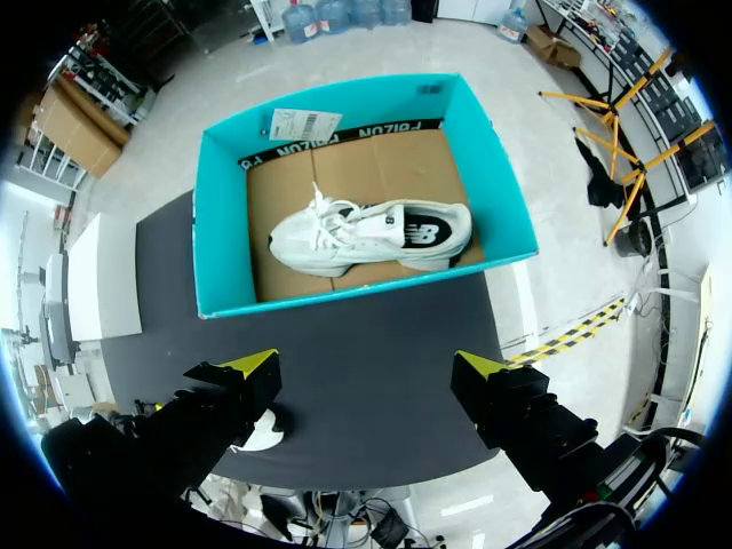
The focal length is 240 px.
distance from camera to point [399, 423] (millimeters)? 355 mm.
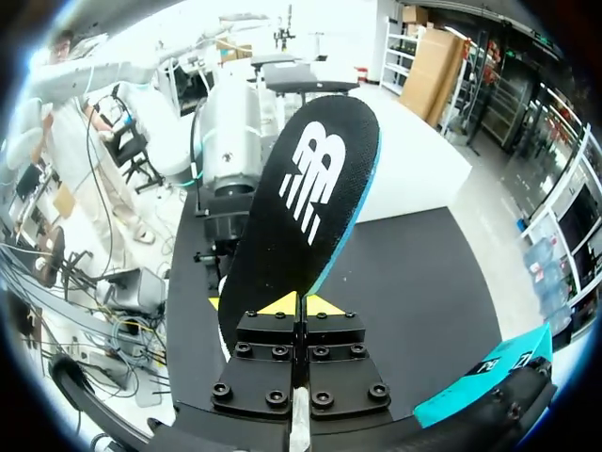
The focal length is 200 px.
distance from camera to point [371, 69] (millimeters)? 3485 mm.
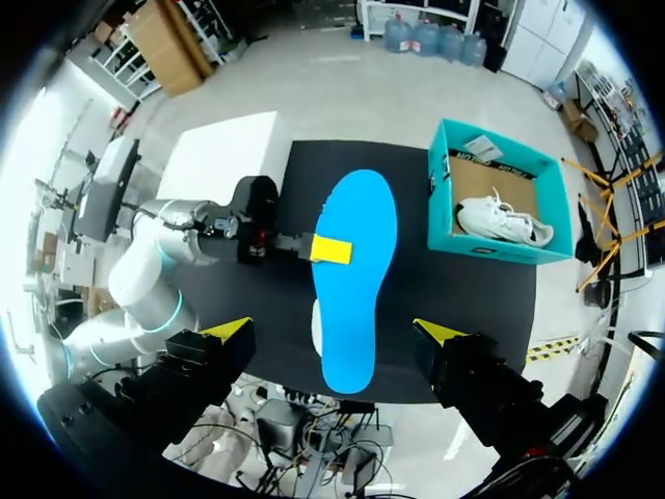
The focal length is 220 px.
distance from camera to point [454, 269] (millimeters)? 491 mm.
